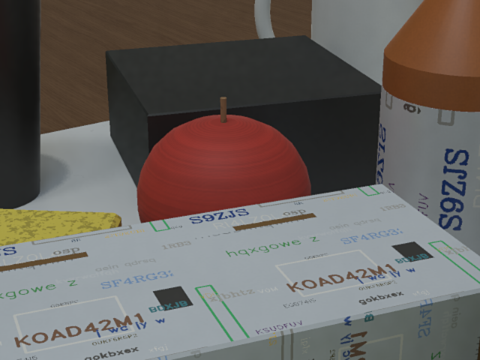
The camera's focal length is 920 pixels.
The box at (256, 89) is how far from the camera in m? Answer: Roughly 0.458 m.
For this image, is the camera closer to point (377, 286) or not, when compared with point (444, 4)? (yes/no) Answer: Yes.
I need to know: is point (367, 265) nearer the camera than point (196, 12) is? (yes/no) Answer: Yes.
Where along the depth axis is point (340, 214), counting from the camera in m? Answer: Roughly 0.270 m.
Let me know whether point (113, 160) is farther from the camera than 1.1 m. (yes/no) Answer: No.
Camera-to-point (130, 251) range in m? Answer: Roughly 0.248 m.
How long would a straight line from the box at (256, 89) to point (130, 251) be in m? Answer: Roughly 0.223 m.
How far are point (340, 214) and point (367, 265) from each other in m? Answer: Roughly 0.032 m.
